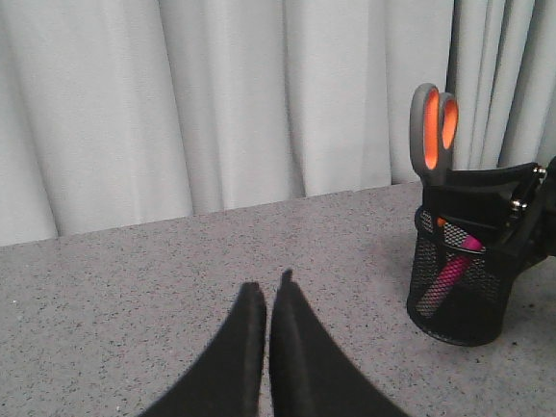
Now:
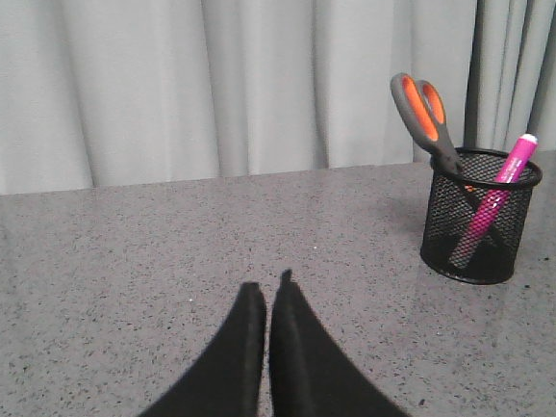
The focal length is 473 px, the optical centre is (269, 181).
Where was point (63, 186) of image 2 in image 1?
[23, 238]
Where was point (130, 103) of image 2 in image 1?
[91, 145]
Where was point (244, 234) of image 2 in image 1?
[222, 291]
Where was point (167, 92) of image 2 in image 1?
[131, 136]
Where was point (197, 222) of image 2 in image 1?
[171, 278]
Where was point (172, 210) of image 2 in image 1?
[144, 263]
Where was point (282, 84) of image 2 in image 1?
[254, 116]
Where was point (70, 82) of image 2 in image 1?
[23, 129]
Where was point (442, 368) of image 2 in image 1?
out of view
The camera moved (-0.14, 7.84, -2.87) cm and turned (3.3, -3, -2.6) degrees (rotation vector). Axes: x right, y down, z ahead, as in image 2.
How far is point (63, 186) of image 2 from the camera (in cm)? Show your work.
In image 1: (23, 238)
Lens distortion: small
Corrected for the turn = (23, 238) rotated by (-3.3, 3, 2.6) degrees = (49, 254)
Shift in y = 254 - 186 = 68 px
Pixels from centre = 254 - 181 = 73 px
Depth = (focal length × move down - pixels from centre × move ahead) / shift = (473 × 7.84 - 73 × (-2.87)) / 68 = (3708.32 - (-209.51)) / 68 = 3917.83 / 68 = 57.6 cm
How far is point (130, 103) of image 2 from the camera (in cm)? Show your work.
In image 1: (91, 145)
Lens distortion: small
Corrected for the turn = (91, 145) rotated by (-3.3, 3, 2.6) degrees = (120, 165)
Shift in y = 165 - 103 = 62 px
Pixels from centre = 165 - 181 = -16 px
Depth = (focal length × move down - pixels from centre × move ahead) / shift = (473 × 7.84 - (-16) × (-2.87)) / 62 = (3708.32 - 45.92) / 62 = 3662.4 / 62 = 59.1 cm
